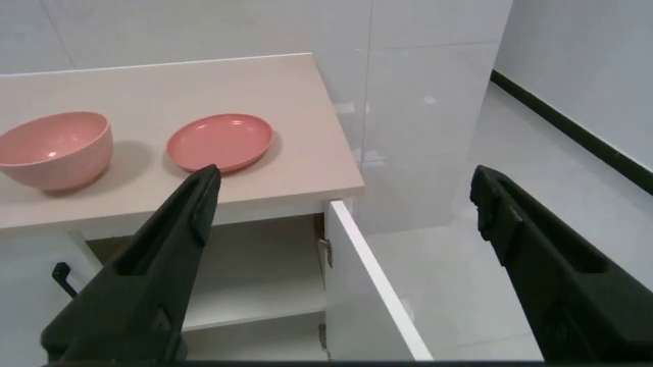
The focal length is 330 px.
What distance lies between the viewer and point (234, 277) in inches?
29.92

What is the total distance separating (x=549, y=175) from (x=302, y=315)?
1.328 metres

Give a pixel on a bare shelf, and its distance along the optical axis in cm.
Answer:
[245,275], 76.4 cm

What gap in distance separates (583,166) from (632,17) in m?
0.638

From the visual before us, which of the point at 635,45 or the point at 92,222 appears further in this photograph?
the point at 635,45

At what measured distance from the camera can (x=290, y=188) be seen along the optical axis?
460mm

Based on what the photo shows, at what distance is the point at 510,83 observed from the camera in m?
2.046

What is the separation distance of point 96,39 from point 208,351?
0.853 meters

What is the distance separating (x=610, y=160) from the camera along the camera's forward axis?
5.171 feet

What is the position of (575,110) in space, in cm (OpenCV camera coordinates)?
(127.6, -37.3, 168.5)

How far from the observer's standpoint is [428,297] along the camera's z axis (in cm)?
111.7

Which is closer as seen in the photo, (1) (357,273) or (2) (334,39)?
(1) (357,273)

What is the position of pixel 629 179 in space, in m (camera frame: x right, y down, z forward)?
(1.394, -0.019, 1.521)

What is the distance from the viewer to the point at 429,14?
2.925ft

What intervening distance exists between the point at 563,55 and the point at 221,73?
68.89 inches

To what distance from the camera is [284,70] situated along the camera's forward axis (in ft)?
2.591

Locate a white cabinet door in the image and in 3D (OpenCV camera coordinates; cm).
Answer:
[372,291], at (5.5, 12.3, 38.3)

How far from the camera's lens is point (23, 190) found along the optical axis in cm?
47.5

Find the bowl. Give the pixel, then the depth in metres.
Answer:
(51,148), 0.502 metres

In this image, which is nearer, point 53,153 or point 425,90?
point 53,153
